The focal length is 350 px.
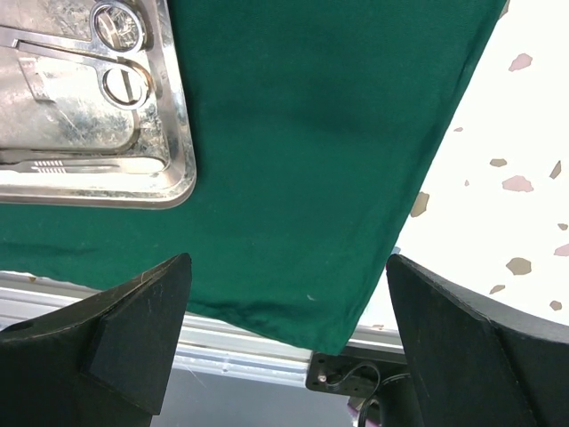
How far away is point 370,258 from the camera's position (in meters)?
0.261

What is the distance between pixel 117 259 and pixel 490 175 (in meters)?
0.280

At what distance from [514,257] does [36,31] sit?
1.098ft

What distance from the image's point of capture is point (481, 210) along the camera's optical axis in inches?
9.14

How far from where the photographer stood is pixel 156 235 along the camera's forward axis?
26.6 centimetres

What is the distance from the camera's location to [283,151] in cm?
21.8

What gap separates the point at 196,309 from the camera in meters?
0.304

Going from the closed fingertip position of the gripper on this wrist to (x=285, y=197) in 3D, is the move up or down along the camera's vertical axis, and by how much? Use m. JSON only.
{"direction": "up", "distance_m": 0.033}

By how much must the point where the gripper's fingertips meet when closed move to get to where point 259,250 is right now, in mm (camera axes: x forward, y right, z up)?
(117, -23, -6)

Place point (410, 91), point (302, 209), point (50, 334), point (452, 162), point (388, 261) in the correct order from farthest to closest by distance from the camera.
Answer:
point (302, 209) > point (452, 162) > point (410, 91) > point (388, 261) > point (50, 334)

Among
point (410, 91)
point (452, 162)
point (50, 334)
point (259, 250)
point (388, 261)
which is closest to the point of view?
point (50, 334)

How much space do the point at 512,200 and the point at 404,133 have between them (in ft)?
0.294

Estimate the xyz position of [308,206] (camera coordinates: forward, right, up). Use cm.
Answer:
(24.0, 1.2, 0.8)

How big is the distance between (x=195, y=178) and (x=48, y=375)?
17.5 cm

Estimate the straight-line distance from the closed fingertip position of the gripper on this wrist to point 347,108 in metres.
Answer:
0.100

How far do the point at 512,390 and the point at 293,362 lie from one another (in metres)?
0.311

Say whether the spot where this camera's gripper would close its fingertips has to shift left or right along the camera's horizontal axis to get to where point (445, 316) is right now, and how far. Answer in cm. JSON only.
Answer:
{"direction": "right", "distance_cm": 4.2}

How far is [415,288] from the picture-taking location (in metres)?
0.115

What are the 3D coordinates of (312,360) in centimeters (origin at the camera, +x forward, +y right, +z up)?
(33.5, 2.0, -13.6)

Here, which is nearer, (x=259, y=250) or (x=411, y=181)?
(x=411, y=181)

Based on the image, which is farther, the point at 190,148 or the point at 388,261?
the point at 190,148

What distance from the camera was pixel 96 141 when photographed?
8.85 inches

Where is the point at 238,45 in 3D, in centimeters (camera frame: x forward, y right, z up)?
(18.5, -2.8, 9.2)

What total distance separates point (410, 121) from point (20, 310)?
40.1cm

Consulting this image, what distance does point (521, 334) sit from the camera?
6.4 centimetres

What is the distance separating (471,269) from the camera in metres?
0.263
